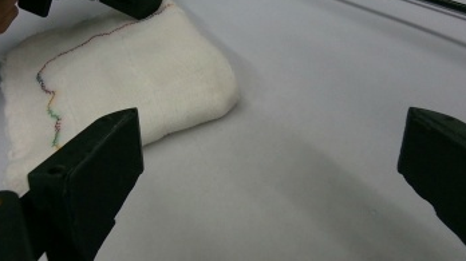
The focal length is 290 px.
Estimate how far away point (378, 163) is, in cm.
13.9
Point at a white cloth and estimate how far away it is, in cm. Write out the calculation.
Pixel: (147, 66)
Edges: (7, 123), (210, 44)
Size in pixels = √((210 − 7)² + (123 − 44)²) = 218 px
Real size ≈ 14.9 cm
Distance from the camera = focal length × real size ÷ size in pixels = 290 × 14.9 ÷ 218 = 19.8 cm
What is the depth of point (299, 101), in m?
0.168
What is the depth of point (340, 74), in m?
0.172
